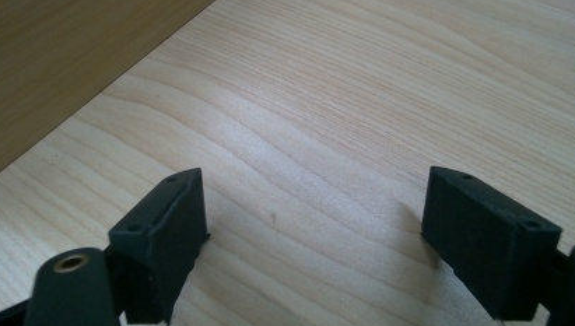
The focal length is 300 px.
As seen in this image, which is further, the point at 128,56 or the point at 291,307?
the point at 128,56

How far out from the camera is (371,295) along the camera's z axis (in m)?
0.095

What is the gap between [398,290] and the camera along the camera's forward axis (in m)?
0.095

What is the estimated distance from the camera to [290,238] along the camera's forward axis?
103 mm

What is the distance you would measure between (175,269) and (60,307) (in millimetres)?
26

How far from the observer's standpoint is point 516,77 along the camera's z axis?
14.1cm

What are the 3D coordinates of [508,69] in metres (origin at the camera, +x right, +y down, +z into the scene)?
(0.105, -0.045, 0.143)

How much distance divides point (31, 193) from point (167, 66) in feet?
0.247

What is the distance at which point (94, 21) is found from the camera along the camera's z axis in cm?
11.8

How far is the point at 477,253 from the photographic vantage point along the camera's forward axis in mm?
70

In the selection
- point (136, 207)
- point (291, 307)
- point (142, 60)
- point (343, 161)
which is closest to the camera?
point (136, 207)

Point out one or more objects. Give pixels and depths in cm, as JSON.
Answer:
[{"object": "box wall", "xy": [69, 59], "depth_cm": 11.7}]

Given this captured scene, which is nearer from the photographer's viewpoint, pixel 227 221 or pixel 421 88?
pixel 227 221

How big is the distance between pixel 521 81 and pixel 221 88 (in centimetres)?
13.7

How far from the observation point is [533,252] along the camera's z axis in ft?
0.197

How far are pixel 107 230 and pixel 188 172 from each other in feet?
0.142

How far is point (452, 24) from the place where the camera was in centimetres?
15.9

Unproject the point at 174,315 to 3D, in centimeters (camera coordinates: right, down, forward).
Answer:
(-3.5, 4.7, 9.2)
